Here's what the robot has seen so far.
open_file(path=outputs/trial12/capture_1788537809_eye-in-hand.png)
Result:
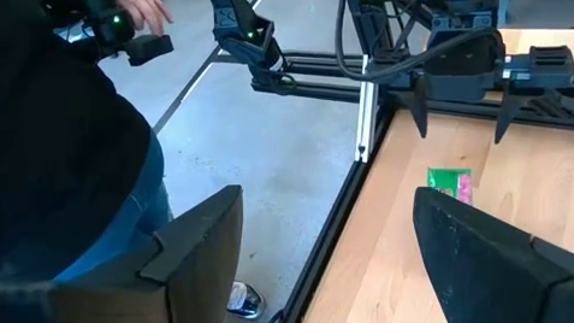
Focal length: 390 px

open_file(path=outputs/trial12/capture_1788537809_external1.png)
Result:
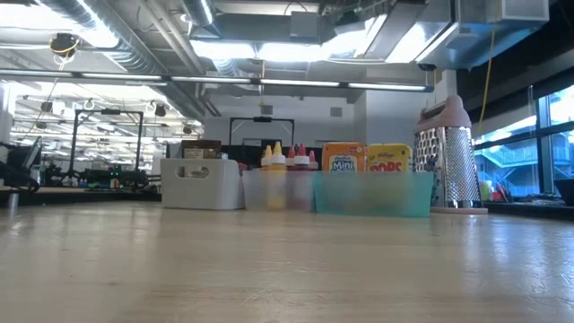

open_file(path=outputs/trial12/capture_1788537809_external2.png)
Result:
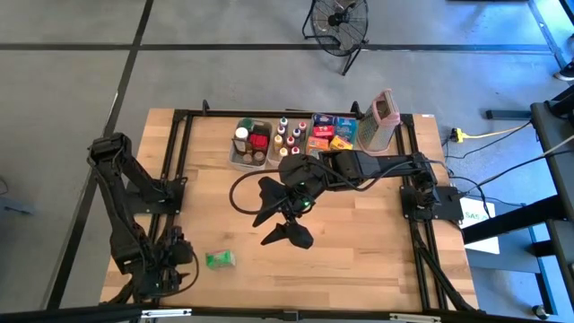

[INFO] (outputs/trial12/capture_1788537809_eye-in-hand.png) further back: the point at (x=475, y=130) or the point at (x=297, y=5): the point at (x=297, y=5)
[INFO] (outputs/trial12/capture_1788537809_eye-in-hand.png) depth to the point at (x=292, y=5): 2.56m
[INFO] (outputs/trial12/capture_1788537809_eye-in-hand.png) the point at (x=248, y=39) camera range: 0.65m
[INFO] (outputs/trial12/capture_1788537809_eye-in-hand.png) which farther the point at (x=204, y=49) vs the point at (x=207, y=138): the point at (x=204, y=49)
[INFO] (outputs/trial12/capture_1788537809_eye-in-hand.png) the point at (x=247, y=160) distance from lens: 1.87m
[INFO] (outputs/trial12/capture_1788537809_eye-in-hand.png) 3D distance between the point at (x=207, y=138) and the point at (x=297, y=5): 1.13m
